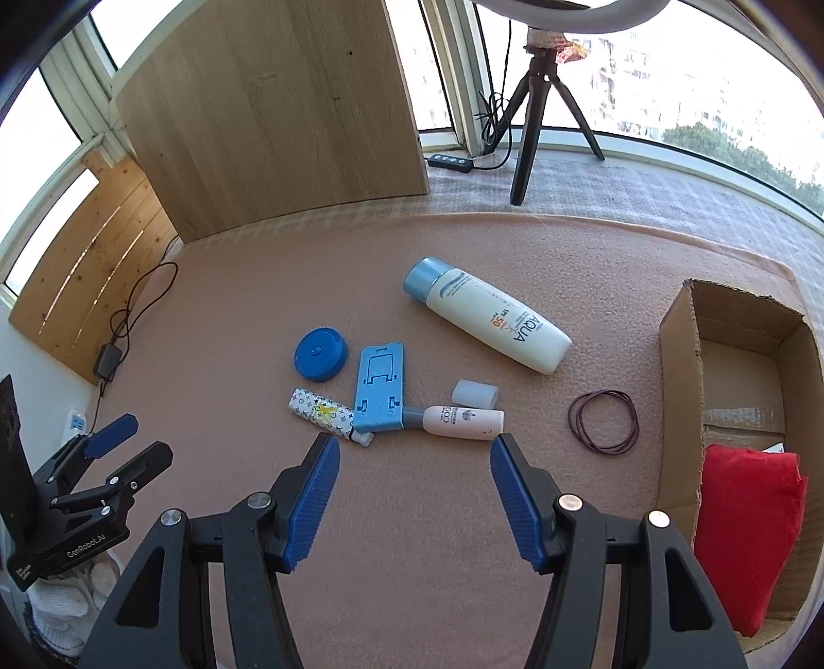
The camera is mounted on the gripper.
Prompt: If this photo were rotated 360 degrees, which side would the cardboard box located at column 680, row 391 be on, left or right?
Response: right

Prompt: If the robot kept only the left half of the image, would the part of the cardboard box located at column 680, row 391 still be visible?
Response: no

